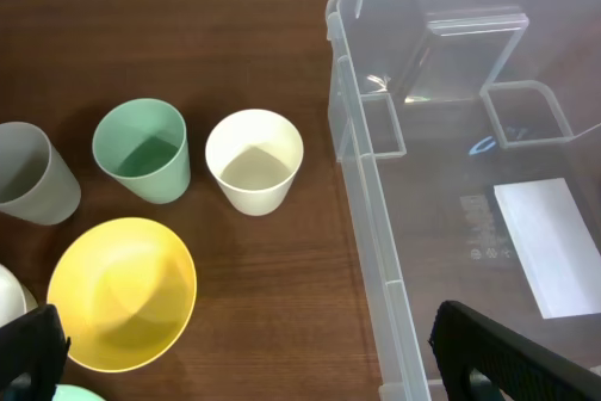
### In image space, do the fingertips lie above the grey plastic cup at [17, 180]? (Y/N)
N

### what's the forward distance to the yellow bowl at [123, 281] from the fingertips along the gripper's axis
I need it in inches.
8.1

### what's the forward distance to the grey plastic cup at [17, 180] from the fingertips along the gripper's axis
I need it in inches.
10.0

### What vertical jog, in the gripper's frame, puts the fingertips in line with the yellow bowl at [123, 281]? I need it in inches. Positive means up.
-6.2

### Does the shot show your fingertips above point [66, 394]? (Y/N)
Y

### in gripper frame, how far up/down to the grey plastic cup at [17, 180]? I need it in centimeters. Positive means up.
-8.1

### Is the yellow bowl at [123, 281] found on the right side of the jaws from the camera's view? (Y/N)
N

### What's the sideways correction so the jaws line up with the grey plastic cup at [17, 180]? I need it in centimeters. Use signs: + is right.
-22.1

